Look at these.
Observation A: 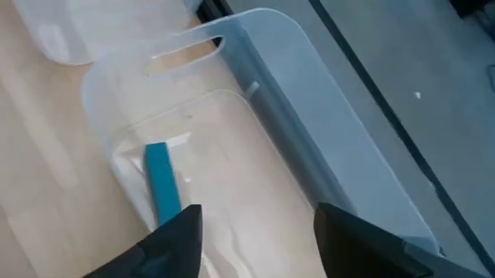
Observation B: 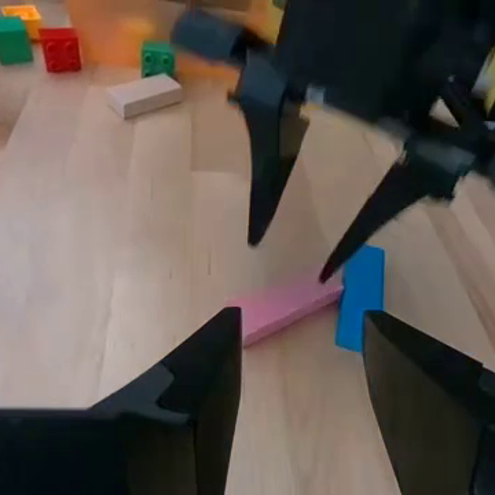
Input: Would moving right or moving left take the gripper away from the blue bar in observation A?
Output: right
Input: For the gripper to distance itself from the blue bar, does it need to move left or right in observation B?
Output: left
